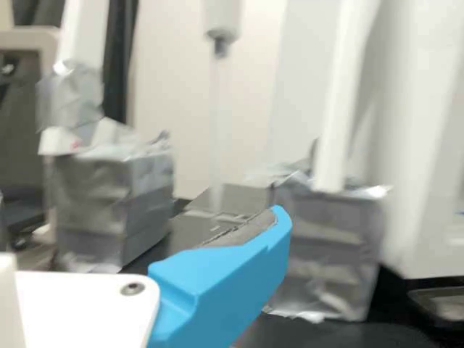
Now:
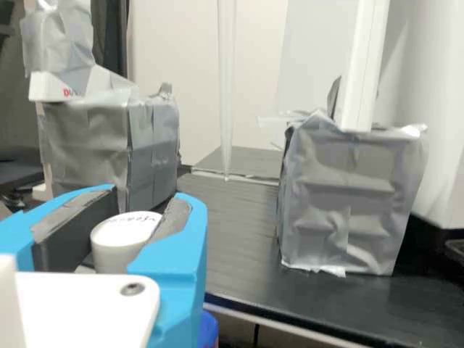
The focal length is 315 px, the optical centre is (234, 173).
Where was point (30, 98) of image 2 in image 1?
[40, 153]
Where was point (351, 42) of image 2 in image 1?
[323, 116]
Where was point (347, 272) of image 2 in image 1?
[325, 318]
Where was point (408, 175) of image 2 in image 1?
[374, 230]
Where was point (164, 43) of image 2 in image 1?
[164, 83]
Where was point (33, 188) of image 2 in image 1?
[34, 230]
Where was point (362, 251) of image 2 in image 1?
[336, 299]
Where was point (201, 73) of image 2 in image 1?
[198, 111]
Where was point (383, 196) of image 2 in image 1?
[354, 248]
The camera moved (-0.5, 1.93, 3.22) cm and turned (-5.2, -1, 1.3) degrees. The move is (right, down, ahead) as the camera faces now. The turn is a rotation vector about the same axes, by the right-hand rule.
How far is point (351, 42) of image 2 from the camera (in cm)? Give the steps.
Match in image 1: (323, 116)
Lens distortion: small
With the camera's turn undone = (323, 116) rotated by (5.2, 1, -1.3) degrees = (329, 83)
Disparity in y = 83 - 42 = 41 px
Pixels from centre = 83 - 173 = -90 px
Depth = (focal length * move down - pixels from centre * move ahead) / disparity = (315 * 1.93 - (-90) * 3.22) / 41 = (607.95 - (-289.8)) / 41 = 897.75 / 41 = 21.9 cm
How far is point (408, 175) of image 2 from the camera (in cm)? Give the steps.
Match in image 1: (374, 230)
Lens distortion: small
With the camera's turn undone = (374, 230) rotated by (5.2, 1, -1.3) degrees = (380, 198)
Disparity in x = 380 - 408 = -28 px
Pixels from centre = 380 - 234 = 146 px
Depth = (focal length * move right - pixels from centre * move ahead) / disparity = (315 * (-0.5) - 146 * 3.22) / (-28) = (-157.5 - 470.12) / (-28) = -627.62 / (-28) = 22.4 cm
